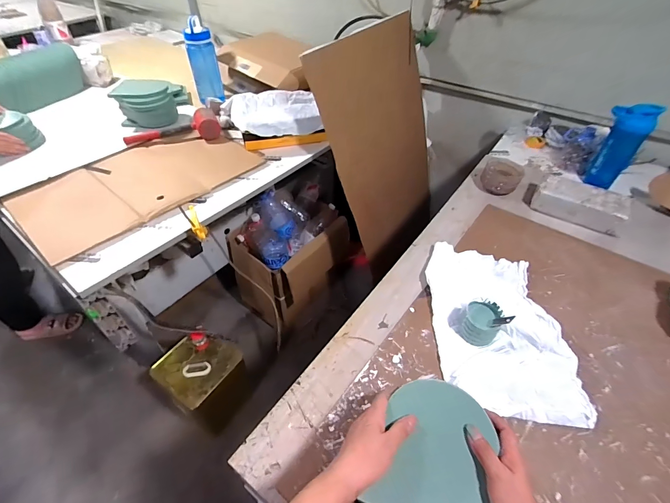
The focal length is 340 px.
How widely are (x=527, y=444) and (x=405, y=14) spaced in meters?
1.270

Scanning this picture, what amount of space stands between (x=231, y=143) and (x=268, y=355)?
3.048 feet

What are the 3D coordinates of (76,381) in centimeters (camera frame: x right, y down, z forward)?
(-112.6, 56.7, 150.2)

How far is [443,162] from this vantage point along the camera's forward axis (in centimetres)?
154.9

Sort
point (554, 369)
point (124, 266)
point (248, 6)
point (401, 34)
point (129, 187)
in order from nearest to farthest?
1. point (554, 369)
2. point (124, 266)
3. point (129, 187)
4. point (401, 34)
5. point (248, 6)

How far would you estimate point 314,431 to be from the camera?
20.70 inches

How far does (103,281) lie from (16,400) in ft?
3.848

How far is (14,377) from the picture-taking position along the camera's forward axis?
5.015 ft

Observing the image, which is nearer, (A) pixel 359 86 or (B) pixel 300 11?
(A) pixel 359 86

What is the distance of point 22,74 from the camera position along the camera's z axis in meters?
1.324

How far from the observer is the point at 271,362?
1.539 metres

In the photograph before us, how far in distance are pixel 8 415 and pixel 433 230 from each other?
1.802m

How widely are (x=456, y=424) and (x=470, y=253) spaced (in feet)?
1.400

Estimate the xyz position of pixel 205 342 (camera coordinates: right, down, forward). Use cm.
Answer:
(-49.1, 34.4, 130.2)

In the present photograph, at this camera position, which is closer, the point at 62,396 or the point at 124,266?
the point at 124,266

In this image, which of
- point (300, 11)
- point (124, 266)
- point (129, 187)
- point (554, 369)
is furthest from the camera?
point (300, 11)

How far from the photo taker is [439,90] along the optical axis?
1.454 m

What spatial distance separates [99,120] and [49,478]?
132.0 cm

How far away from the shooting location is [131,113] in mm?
1219

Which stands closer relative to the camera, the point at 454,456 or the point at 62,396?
the point at 454,456

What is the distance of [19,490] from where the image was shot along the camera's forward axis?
1.213m

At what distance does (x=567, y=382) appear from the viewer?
1.829 feet

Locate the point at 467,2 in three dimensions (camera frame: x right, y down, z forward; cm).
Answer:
(45.8, -85.9, 118.7)
